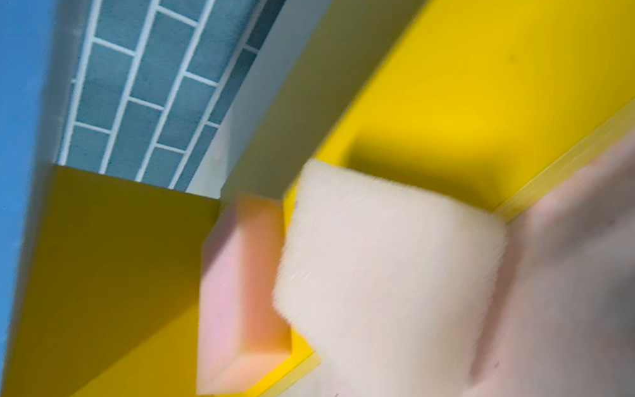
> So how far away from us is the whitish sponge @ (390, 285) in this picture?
about 5.7 inches
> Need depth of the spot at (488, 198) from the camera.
about 5.6 inches
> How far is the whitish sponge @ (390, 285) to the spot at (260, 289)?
about 5.1 inches
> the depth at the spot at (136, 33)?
about 19.5 inches
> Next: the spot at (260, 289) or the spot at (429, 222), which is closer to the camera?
the spot at (429, 222)
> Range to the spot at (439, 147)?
about 6.7 inches
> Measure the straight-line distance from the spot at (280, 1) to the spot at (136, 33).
about 5.7 inches
